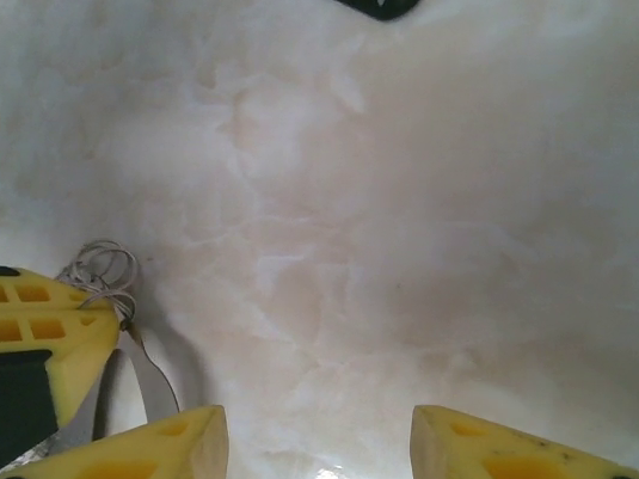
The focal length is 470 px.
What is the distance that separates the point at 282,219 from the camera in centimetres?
16.1

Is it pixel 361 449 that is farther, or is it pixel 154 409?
pixel 154 409

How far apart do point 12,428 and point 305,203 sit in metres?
0.115

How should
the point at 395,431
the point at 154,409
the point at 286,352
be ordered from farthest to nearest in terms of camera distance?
the point at 154,409
the point at 286,352
the point at 395,431

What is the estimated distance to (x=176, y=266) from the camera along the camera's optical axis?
19.0cm

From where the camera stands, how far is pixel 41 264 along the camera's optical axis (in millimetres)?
253

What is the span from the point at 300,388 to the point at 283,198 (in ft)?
0.208

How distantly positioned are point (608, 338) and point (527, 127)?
0.178ft

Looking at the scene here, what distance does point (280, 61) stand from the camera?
0.167 m

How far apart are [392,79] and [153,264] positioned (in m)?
0.123

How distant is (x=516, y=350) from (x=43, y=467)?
4.02 inches

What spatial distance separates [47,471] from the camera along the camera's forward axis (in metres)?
0.065

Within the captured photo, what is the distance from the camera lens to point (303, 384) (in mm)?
151

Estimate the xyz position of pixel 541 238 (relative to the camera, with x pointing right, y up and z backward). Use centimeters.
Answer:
(5.4, 0.0, -11.5)

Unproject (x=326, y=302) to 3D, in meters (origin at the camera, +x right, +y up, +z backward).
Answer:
(0.002, -0.020, -0.148)

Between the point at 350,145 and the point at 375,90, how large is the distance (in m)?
0.018

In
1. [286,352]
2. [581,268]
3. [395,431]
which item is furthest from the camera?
[286,352]

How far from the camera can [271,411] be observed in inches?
6.20

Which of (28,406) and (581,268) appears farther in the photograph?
(28,406)

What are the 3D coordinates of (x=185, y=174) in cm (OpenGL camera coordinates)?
(-5.4, 2.6, -19.1)

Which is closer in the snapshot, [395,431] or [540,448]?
[540,448]

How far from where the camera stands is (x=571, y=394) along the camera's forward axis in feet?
0.356

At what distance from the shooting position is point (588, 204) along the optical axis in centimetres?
11.0
